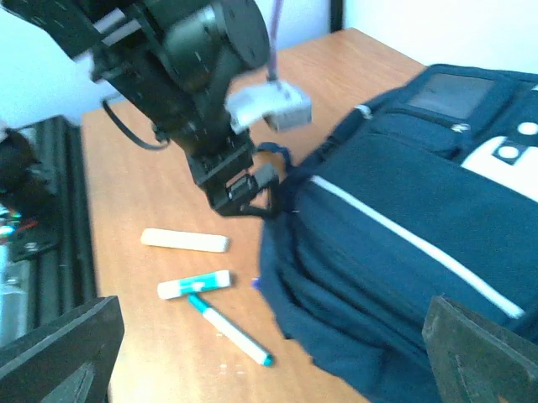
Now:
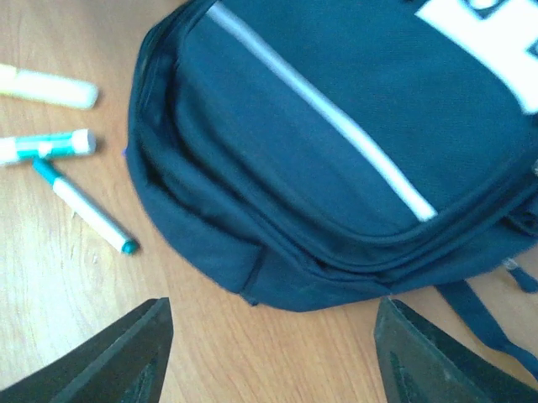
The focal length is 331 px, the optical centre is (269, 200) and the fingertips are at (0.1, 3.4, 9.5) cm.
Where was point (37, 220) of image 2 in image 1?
[193, 342]
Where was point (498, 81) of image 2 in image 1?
out of view
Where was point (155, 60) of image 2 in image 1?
[282, 217]
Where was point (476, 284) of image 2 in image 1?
out of view
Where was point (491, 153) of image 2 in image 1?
out of view
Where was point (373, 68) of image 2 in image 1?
[439, 207]
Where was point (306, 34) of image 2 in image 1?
[384, 189]
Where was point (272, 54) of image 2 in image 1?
[363, 205]
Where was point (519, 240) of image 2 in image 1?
out of view
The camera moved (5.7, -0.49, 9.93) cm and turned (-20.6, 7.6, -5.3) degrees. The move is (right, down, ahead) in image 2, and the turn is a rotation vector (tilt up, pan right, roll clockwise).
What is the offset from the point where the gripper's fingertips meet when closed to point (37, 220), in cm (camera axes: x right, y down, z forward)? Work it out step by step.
Same point in image 1: (193, 342)
Lens distortion: small
Corrected for the turn = (193, 342) rotated by (20.6, -7.6, 5.3) degrees = (146, 209)
Parallax in x = 146 − 37 = 109 px
Pixels from centre = 146 − 269 = -123 px
Depth = (focal length × move right − pixels from centre × move ahead) / parallax = (331 × 5.7 − (-123) × 9.93) / 109 = (1886.7 − (-1221.39)) / 109 = 3108.09 / 109 = 28.5 cm
Right of the camera ≈ -20.3 cm
Down from the camera ≈ 1.7 cm
Offset = (right, down, depth) − fingertips = (-20.3, 1.7, 28.5) − (0.1, 3.4, 9.5) = (-20.4, -1.7, 19.0) cm
Would closing now pinch that exact spot? no
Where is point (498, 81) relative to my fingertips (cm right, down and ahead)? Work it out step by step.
Same point in image 1: out of view, so can't triangulate
Depth ≈ 22.6 cm
Right of the camera ≈ 15.9 cm
Down from the camera ≈ -8.3 cm
Offset = (right, down, depth) − fingertips = (15.9, -8.3, 22.6) − (0.1, 3.4, 9.5) = (15.8, -11.7, 13.1) cm
Would closing now pinch that exact spot? no
